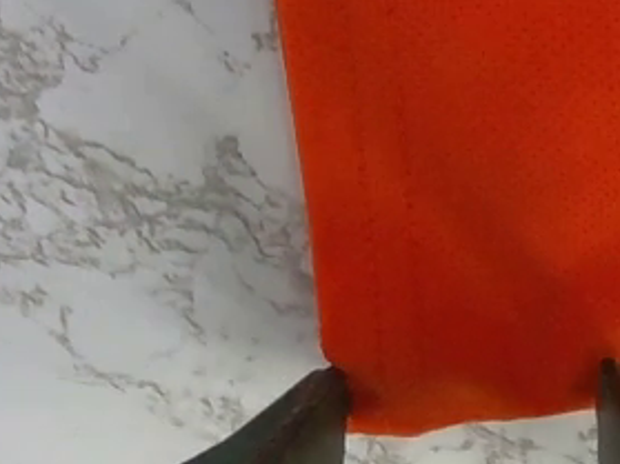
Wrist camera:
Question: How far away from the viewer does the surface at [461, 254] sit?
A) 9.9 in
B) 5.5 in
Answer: B)

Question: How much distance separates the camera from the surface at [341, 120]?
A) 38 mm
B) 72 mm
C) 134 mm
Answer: C)

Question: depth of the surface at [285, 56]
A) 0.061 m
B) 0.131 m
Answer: B)

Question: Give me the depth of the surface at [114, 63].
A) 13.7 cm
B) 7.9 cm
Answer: A)

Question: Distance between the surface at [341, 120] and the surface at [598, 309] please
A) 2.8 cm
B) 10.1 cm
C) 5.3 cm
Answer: C)

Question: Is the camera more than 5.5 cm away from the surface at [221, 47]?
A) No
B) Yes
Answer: B)

